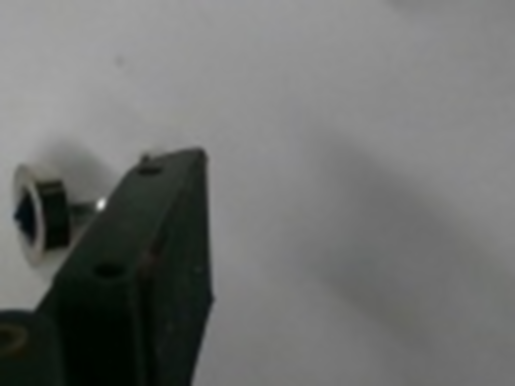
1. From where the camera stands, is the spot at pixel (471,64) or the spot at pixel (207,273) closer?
the spot at pixel (207,273)
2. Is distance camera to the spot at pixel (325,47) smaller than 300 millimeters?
yes
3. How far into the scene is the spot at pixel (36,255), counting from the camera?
~132 millimeters
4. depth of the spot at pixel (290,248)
~139 millimeters
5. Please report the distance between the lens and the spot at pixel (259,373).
~141 millimeters
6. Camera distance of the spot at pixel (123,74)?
~138 millimeters
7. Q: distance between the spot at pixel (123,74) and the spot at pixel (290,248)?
~44 millimeters
